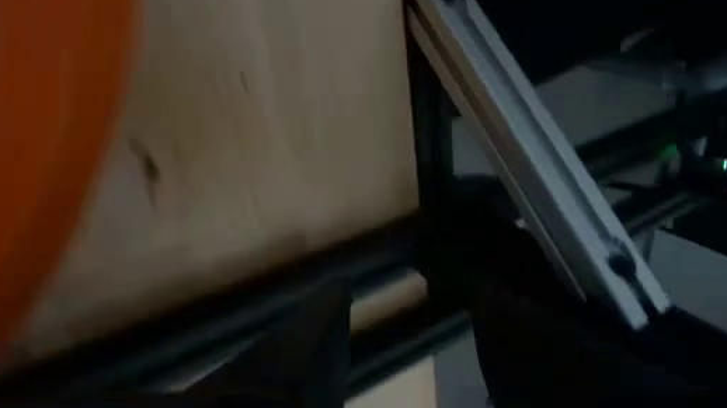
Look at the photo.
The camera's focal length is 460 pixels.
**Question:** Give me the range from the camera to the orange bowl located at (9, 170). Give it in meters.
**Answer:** Approx. 0.143 m

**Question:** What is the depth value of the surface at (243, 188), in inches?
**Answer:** Approx. 7.2 in

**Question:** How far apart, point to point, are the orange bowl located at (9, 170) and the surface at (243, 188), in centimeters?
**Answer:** Approx. 7.4 cm

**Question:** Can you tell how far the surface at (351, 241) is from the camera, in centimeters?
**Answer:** Approx. 21.9 cm

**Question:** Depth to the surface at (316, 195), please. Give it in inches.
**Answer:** Approx. 7.9 in

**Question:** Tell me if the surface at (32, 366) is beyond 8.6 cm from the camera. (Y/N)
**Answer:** Y

